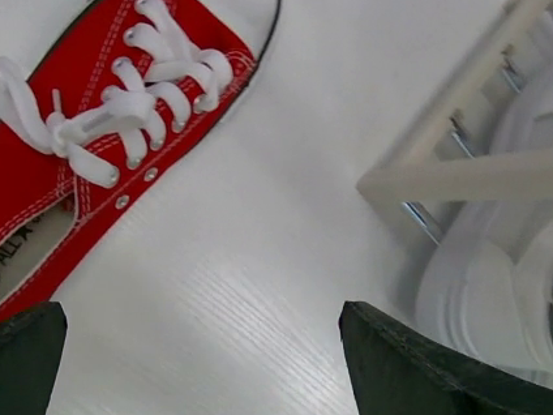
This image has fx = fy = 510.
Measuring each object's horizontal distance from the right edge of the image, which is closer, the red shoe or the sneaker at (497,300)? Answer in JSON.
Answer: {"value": "the sneaker"}
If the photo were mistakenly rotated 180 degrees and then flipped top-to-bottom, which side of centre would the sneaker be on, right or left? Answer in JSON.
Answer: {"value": "left"}
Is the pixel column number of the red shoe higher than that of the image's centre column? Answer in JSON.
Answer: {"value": "no"}
